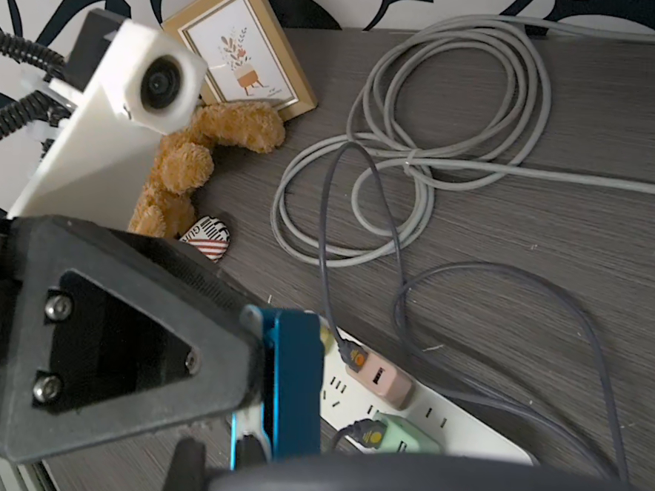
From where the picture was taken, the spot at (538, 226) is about 496 mm away.
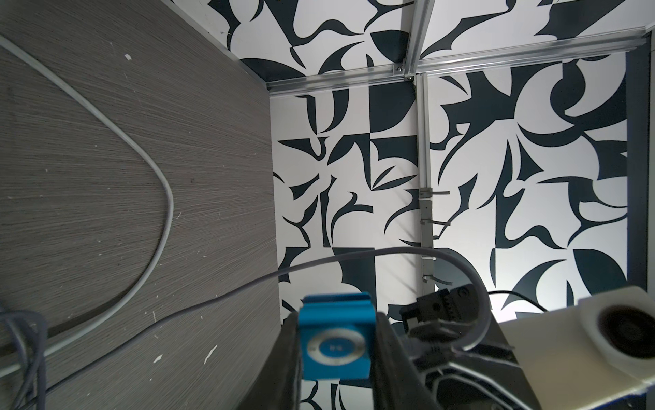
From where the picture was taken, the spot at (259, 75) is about 673 mm away.
